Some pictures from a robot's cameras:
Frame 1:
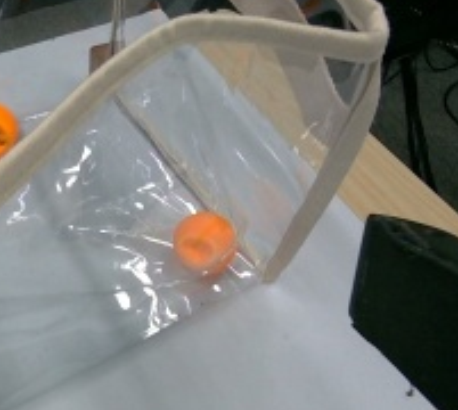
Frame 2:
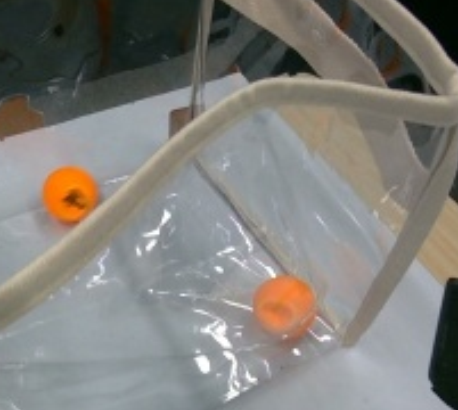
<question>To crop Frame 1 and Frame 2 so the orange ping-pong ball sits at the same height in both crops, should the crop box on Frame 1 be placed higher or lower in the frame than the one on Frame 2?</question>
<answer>higher</answer>
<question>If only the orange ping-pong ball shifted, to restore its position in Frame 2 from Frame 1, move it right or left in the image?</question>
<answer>right</answer>
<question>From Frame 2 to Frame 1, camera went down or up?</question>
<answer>down</answer>
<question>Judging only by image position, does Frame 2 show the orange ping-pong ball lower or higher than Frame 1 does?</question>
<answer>lower</answer>
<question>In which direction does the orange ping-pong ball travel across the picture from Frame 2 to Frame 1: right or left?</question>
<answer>left</answer>
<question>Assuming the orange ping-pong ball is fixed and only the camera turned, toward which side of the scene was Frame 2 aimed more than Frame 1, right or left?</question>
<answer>left</answer>
